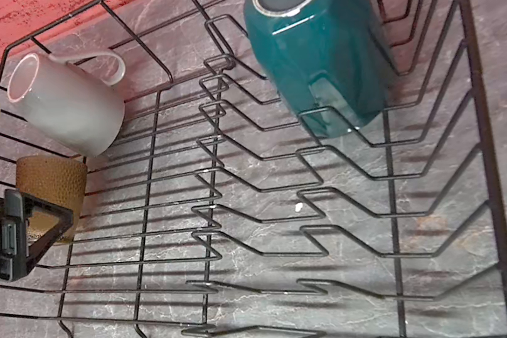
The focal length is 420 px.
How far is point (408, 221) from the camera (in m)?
0.301
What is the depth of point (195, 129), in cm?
44.7
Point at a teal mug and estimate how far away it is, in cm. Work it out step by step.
Pixel: (314, 24)
Opposite edges: (260, 63), (377, 13)
Size in pixels = √((377 − 260)² + (63 − 13)²) = 127 px
True size ≈ 7.3 cm
Distance from the camera = focal length × true size / size in pixels = 420 × 7.3 / 127 = 24.1 cm
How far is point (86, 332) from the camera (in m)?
0.448
